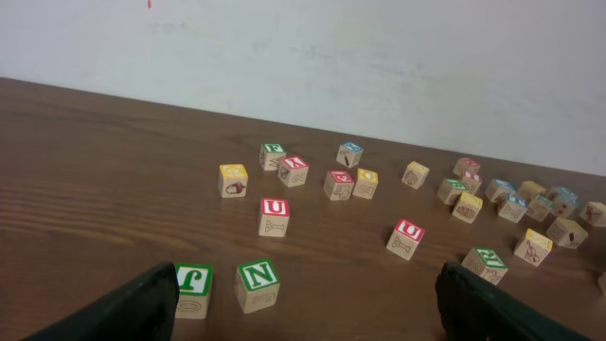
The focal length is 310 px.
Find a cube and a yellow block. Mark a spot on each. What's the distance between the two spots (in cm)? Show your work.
Cube: at (407, 235), depth ≈ 34.7 cm
Yellow block: at (232, 170), depth ≈ 38.2 cm
Offset in the image plane ≈ 21.8 cm
Depth offset = 38.2 - 34.7 = 3.5 cm
Straight-line distance = √(offset in the image plane² + depth offset²) = √(21.8² + 3.5²) = 22.1 cm
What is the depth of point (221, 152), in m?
0.471
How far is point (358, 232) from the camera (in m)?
0.381
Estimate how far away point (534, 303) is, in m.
0.341
